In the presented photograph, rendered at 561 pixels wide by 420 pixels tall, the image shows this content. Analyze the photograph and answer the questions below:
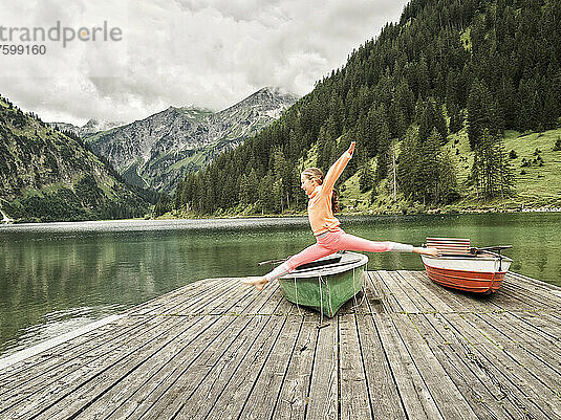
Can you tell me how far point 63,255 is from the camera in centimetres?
3677

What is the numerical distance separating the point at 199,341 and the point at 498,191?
83.4 m

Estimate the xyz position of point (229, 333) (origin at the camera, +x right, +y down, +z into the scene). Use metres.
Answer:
(-1.04, 2.51, 6.67)

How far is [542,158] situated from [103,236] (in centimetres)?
9538

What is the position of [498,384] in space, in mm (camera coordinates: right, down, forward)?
(2797, 2248, 4185)

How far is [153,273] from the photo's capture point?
961 inches

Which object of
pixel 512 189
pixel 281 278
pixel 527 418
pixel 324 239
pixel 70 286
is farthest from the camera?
pixel 512 189

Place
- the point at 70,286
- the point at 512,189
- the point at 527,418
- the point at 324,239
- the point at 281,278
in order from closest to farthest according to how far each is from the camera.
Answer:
1. the point at 527,418
2. the point at 324,239
3. the point at 281,278
4. the point at 70,286
5. the point at 512,189

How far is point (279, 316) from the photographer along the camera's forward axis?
25.1ft

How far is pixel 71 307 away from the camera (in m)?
16.7

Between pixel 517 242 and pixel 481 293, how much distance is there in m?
24.2

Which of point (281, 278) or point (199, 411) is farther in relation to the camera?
point (281, 278)

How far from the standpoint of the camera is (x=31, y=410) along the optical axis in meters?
3.92

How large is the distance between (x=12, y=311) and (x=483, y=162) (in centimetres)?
8458

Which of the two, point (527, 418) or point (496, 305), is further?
point (496, 305)

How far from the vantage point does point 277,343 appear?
19.5 feet

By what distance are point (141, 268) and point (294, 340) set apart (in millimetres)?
23837

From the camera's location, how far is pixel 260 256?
92.2 ft

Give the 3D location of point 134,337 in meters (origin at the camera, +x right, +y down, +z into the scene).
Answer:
(-2.90, 2.55, 6.59)

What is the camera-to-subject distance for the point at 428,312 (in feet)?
24.7

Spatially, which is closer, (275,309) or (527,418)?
(527,418)

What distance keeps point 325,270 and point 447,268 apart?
14.5 feet

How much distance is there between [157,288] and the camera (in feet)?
65.0
